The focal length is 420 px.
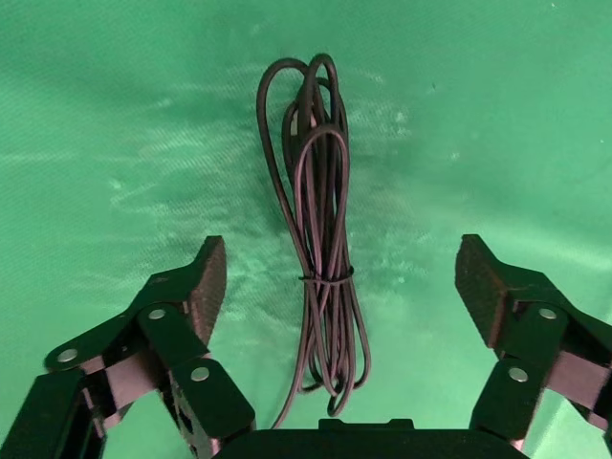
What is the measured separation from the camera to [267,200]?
0.17 meters

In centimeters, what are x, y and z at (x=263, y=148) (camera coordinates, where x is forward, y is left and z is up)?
(15.4, 1.6, 3.0)

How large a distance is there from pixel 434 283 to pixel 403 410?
0.07 m

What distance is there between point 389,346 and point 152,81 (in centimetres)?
15.0

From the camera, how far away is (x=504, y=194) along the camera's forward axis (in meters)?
0.18

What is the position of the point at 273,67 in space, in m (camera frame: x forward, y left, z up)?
(0.148, 0.012, 0.057)

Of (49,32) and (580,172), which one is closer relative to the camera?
(49,32)

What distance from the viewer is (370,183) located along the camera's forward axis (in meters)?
0.17

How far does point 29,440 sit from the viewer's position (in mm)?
73

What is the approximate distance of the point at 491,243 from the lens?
0.19 m

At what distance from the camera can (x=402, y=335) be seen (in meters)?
0.19

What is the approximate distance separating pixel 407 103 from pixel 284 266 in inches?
3.24

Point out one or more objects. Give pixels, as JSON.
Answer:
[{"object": "thin wire", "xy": [320, 240]}]

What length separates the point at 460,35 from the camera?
157mm

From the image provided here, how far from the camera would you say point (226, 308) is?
17.8cm

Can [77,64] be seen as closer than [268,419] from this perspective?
Yes

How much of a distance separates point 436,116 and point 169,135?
0.10 metres

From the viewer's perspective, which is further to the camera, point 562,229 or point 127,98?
point 562,229
